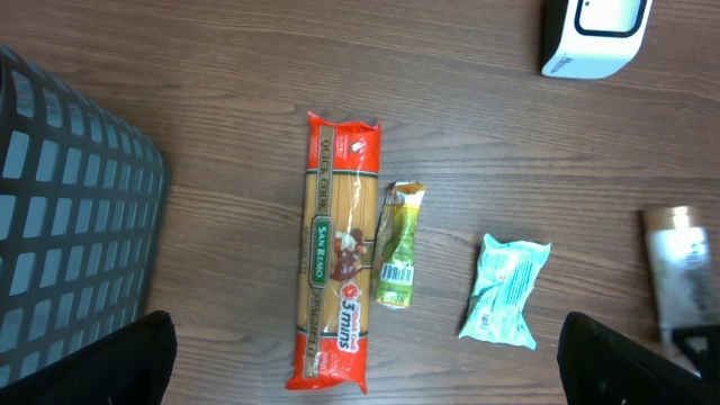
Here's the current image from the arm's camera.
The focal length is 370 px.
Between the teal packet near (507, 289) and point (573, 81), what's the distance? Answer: ~27 centimeters
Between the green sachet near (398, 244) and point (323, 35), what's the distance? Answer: ~27 centimeters
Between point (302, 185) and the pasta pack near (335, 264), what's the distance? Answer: ~11 centimeters
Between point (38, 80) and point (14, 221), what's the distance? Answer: ~9 centimeters
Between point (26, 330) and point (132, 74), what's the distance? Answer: ~32 centimeters
